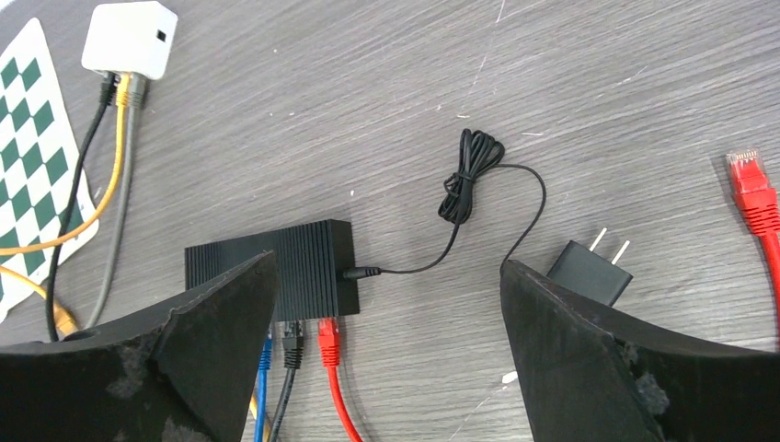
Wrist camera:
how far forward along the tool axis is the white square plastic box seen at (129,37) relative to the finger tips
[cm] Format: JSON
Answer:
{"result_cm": 31.0}
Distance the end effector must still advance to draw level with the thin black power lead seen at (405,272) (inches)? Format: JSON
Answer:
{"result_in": 2.1}
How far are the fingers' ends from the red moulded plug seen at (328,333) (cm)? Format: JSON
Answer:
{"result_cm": 14.2}
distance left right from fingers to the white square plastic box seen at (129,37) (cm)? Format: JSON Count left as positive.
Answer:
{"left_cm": 26.1}
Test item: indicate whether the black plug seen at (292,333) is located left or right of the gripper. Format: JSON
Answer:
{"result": "left"}
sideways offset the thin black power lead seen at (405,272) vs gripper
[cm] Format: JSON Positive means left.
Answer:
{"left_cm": -1.1}
